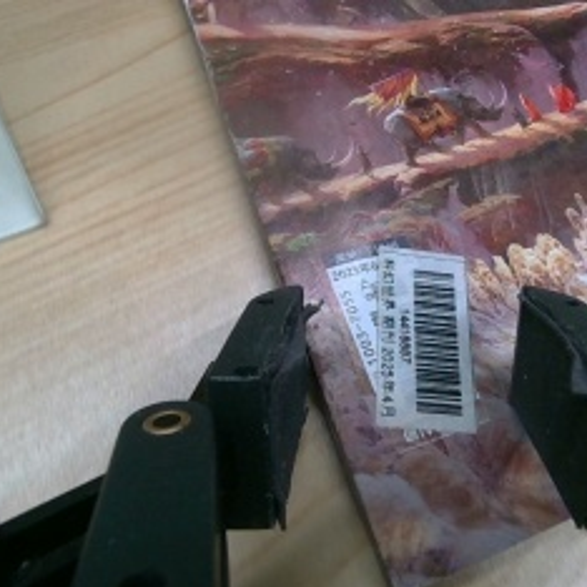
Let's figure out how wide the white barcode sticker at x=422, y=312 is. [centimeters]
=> The white barcode sticker at x=422, y=312: about 1.6 centimeters.
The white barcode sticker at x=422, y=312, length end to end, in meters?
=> Roughly 0.033 meters.
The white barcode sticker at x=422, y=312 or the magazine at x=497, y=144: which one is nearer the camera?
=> That would be the white barcode sticker.
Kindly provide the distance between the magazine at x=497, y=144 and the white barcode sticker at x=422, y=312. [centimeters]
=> Somewhere around 5.4 centimeters.
